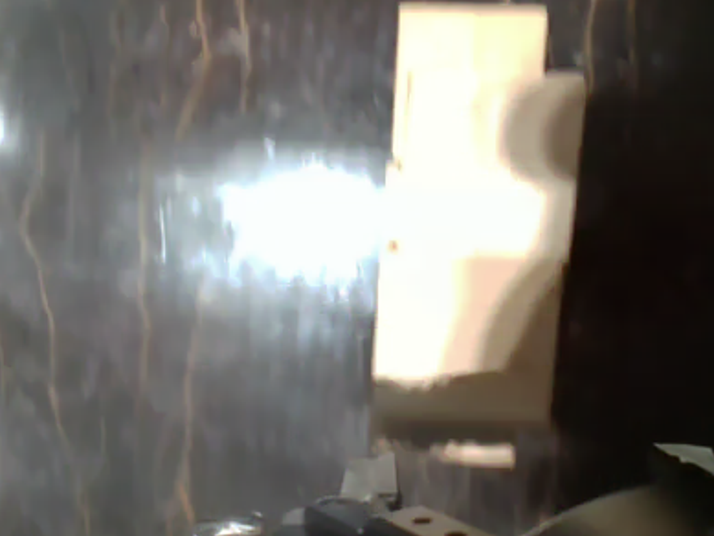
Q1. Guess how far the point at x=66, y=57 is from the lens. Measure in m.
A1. about 0.325 m

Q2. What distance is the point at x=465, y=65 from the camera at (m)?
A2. about 0.269 m

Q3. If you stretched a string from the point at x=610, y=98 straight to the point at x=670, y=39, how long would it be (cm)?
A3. about 3.0 cm

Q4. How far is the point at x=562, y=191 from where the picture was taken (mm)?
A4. about 222 mm

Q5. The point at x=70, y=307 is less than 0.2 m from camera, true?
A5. no

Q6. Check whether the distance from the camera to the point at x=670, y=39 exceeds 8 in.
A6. yes

